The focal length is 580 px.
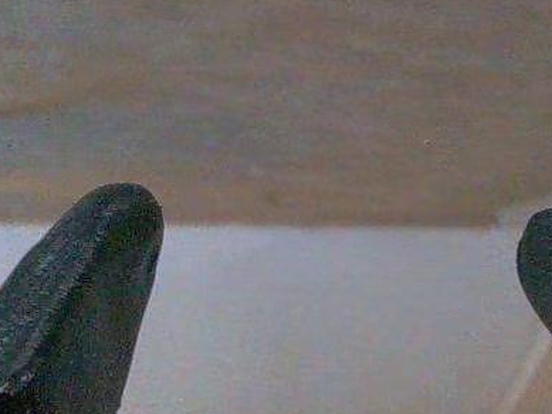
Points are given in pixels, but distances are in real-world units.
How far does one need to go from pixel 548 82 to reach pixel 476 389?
0.780ft

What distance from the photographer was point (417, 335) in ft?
1.074

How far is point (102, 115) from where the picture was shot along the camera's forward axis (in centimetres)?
22.2

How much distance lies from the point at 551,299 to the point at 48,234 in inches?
3.10

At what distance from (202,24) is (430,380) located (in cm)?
27.3

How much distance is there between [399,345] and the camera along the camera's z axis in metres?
0.336

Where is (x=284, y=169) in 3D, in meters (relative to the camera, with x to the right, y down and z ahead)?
(0.003, -0.016, 0.237)

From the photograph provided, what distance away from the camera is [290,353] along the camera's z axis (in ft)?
1.140

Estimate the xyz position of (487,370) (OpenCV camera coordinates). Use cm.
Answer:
(13.0, 10.1, 35.1)

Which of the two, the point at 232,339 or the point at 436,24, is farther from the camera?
the point at 232,339

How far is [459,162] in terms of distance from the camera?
0.228 meters

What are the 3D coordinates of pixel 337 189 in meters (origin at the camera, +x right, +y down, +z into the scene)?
(0.026, -0.008, 0.244)

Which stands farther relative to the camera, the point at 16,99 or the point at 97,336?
the point at 16,99

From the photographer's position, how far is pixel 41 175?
0.820 feet

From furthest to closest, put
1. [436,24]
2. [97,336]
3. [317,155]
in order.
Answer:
[317,155] → [436,24] → [97,336]

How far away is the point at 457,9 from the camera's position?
179 mm

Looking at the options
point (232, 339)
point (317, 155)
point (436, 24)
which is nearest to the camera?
point (436, 24)

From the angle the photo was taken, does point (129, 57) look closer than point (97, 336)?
No

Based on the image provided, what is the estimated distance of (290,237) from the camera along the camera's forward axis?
27.2cm

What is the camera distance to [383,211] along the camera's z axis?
0.254m

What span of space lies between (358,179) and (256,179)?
1.70 inches

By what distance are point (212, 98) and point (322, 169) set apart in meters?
0.055

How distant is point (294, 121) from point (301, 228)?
6.5 cm
